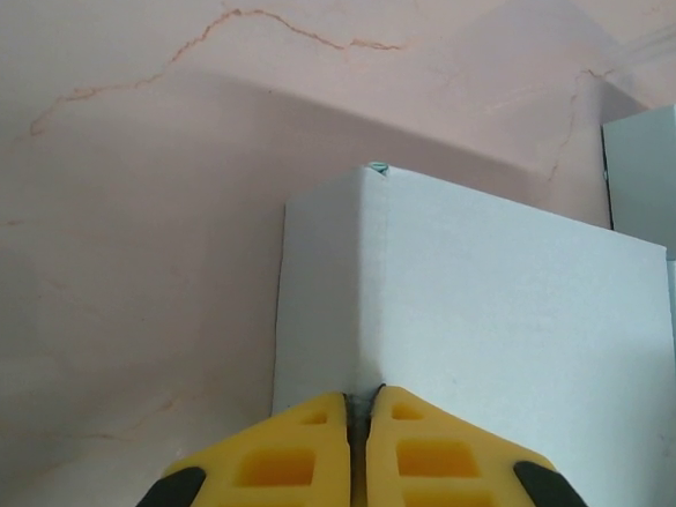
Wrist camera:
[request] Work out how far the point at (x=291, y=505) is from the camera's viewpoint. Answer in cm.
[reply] 6 centimetres.
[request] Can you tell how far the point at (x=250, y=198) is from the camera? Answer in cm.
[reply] 12 centimetres.
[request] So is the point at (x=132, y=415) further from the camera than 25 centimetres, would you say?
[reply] Nope.
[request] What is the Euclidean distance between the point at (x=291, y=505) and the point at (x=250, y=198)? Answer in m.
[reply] 0.08 metres.
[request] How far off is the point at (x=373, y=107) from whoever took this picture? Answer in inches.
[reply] 6 inches.
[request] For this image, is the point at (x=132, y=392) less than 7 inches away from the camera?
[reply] Yep.
